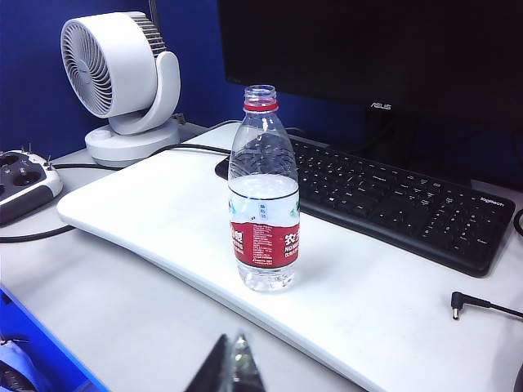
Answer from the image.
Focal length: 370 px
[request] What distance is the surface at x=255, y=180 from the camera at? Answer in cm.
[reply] roughly 35.4 centimeters
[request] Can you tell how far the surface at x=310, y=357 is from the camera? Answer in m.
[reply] roughly 0.381 meters
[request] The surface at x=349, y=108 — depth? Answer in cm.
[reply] roughly 72.6 centimeters
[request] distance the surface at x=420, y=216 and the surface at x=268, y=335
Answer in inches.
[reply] roughly 10.1 inches
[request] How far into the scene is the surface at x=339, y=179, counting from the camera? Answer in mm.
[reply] roughly 583 millimeters
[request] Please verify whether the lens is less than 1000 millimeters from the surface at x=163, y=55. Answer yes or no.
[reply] yes
